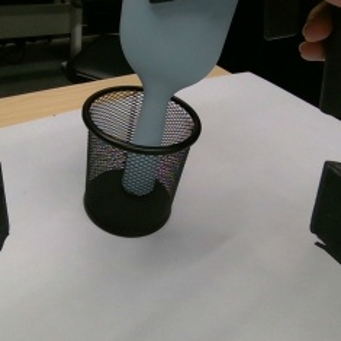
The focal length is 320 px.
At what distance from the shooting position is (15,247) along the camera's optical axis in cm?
23.9

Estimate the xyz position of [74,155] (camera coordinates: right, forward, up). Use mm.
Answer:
(-105, 335, 16)

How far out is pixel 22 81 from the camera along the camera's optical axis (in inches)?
64.06

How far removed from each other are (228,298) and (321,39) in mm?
190

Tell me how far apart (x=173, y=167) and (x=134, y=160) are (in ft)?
0.112

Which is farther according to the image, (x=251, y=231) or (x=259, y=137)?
(x=259, y=137)

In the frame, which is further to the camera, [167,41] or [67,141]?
[67,141]

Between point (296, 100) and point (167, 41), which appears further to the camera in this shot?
point (296, 100)

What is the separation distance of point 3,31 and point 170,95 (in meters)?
1.554

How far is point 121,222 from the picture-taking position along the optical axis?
0.857ft

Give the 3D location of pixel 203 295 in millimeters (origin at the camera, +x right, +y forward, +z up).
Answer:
(25, 246, -97)

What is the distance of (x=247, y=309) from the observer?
0.807ft

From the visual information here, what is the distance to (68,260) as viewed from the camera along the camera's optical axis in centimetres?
24.2

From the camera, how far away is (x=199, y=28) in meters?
0.196

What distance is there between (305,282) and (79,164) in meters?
0.238

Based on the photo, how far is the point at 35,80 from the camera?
1662mm

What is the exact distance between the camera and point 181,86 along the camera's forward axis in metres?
0.225

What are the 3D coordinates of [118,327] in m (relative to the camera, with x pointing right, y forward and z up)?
(-0.036, 0.213, -0.108)

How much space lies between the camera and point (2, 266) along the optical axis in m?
0.225

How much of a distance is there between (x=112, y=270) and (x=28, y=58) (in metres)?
1.945

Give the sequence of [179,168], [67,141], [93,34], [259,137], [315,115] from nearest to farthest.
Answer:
[179,168] < [67,141] < [259,137] < [315,115] < [93,34]

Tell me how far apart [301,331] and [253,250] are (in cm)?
7.2

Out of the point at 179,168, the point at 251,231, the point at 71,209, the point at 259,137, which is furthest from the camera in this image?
the point at 259,137
